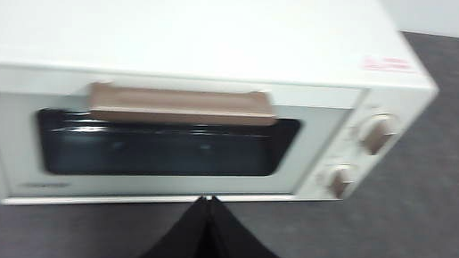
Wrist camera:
(1) Is the closest approach of the TCP's axis to the oven within 3 cm? True or false?
Solution: true
(2) The oven: how far in front of the fingers, along the direction the hand points, in cm?
Solution: The approach-axis offset between the TCP and the oven is 18.4 cm.
